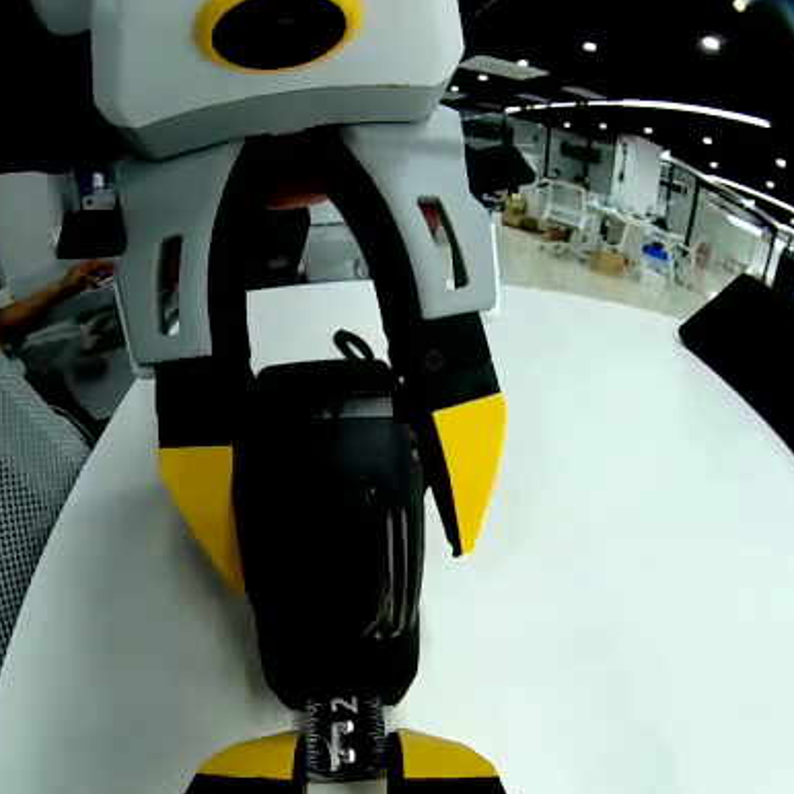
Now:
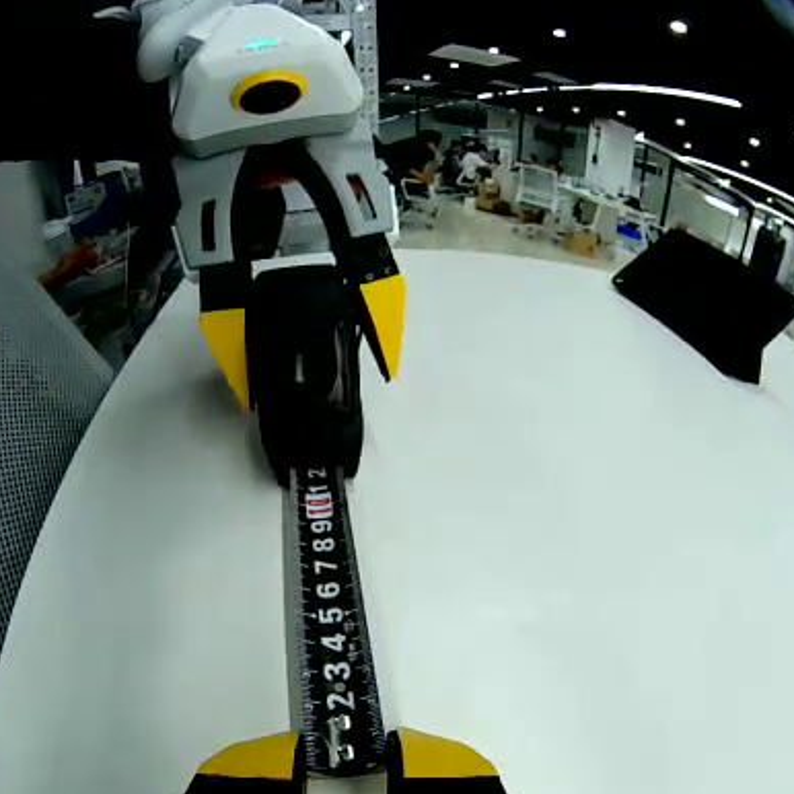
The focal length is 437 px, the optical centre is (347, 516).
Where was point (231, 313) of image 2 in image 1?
[204, 451]
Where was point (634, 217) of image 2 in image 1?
[660, 236]
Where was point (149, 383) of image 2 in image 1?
[120, 474]
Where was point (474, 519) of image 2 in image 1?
[544, 757]
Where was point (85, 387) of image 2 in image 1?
[46, 471]
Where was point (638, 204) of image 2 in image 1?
[665, 224]
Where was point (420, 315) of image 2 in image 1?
hidden
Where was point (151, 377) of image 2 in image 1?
[124, 463]
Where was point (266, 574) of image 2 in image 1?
out of view
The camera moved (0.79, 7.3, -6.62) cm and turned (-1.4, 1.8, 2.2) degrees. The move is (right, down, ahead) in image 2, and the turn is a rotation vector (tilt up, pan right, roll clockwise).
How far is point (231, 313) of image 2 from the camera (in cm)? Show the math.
Same point in image 1: (204, 451)
Lens distortion: too large to triangulate
Depth ≈ 18.2 cm
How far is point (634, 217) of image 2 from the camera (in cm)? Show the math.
Same point in image 1: (660, 236)
Lens distortion: too large to triangulate
Depth ≈ 268.2 cm
